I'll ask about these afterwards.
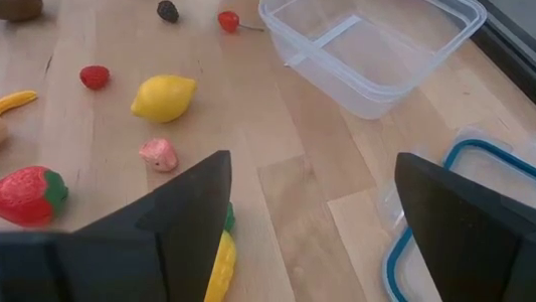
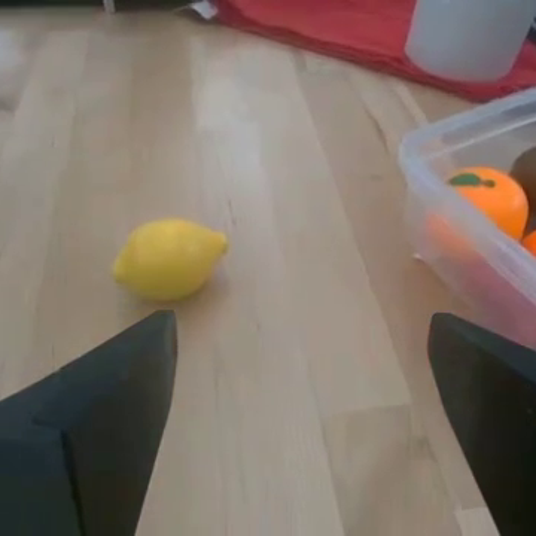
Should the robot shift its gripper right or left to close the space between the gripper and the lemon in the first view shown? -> left
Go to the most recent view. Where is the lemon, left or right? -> left
